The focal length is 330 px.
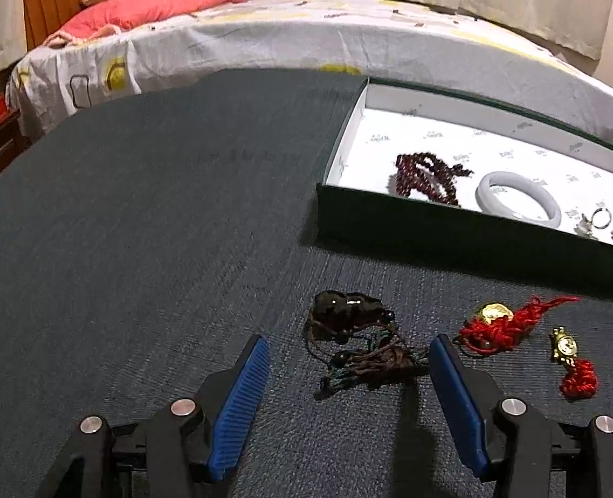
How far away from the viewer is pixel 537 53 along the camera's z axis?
1.788 ft

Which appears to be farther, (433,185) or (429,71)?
(429,71)

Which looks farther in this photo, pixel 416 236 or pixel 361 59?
pixel 361 59

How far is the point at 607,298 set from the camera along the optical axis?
0.475 ft

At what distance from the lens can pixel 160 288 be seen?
0.531 feet

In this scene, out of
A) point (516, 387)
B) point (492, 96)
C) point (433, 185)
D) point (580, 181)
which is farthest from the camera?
point (492, 96)

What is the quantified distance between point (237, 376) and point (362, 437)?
57mm

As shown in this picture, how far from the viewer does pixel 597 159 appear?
0.263 metres

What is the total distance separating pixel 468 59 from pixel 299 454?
583 millimetres

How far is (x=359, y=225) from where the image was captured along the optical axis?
0.565 ft

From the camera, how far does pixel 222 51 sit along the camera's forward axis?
0.556 m

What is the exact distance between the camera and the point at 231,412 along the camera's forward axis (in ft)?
0.256

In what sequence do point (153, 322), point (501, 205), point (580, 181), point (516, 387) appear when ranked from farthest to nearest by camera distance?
1. point (580, 181)
2. point (501, 205)
3. point (153, 322)
4. point (516, 387)

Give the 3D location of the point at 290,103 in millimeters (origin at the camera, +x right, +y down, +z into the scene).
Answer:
(-20, -154, 330)

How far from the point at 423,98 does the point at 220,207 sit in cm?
23.1

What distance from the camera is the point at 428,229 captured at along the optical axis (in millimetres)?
161

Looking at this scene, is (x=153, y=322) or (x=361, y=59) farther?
(x=361, y=59)

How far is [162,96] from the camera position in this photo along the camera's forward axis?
0.372 m

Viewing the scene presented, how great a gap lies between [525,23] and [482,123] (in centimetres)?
168.3

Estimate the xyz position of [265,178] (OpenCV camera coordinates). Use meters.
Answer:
(-0.029, -0.049, 0.228)

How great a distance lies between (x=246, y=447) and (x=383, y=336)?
0.074m

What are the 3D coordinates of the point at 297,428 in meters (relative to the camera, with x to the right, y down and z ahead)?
(-0.005, 0.068, 0.114)

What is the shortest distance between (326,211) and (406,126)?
0.174 m
